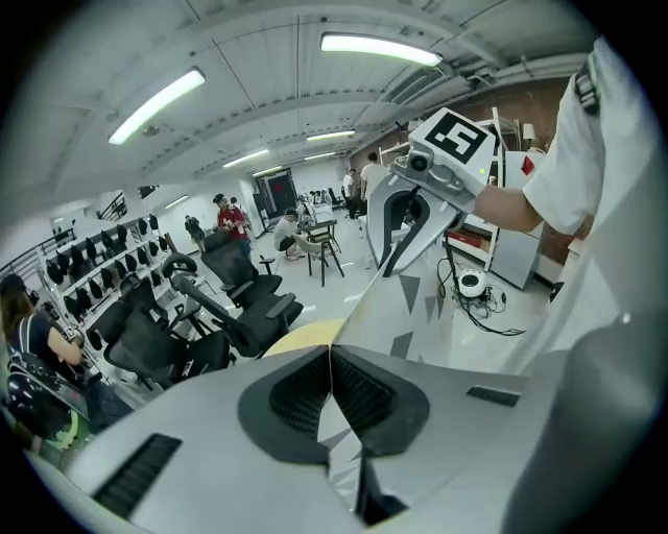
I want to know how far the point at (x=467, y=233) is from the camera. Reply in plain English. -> From the lens, the point at (x=467, y=233) is about 2.18 meters away.
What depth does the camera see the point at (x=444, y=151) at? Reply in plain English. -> The estimated depth of the point at (x=444, y=151) from the camera is 0.12 meters.
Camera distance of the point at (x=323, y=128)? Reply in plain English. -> The scene depth at the point at (x=323, y=128) is 3.63 meters.
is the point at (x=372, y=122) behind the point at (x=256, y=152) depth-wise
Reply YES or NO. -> YES.
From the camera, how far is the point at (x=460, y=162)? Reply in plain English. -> Judging by eye, the point at (x=460, y=162) is 0.11 meters from the camera.
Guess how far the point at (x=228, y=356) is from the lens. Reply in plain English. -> In camera coordinates, the point at (x=228, y=356) has a depth of 0.95 meters.
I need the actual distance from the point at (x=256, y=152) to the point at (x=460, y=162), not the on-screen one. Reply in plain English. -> The direct distance between the point at (x=256, y=152) and the point at (x=460, y=162) works out to 4.51 meters.
